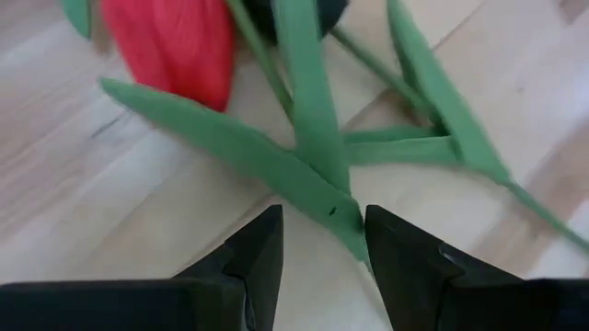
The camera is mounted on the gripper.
Query: Check the distance from my fingertips to the green stem at (345, 216). Measure in cm.
Result: roughly 0.8 centimeters
